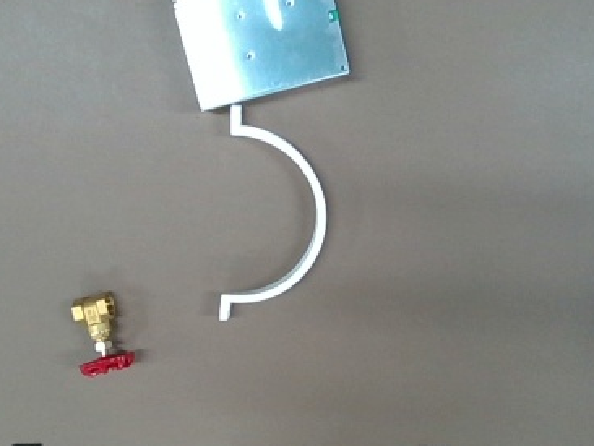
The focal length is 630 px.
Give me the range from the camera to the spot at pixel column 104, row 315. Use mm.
585

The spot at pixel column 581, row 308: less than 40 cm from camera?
no

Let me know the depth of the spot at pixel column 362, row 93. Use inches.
22.7

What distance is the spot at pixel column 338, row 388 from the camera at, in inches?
24.6

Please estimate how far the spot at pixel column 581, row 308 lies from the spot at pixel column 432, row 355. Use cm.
15.1

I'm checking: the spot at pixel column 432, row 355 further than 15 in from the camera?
yes

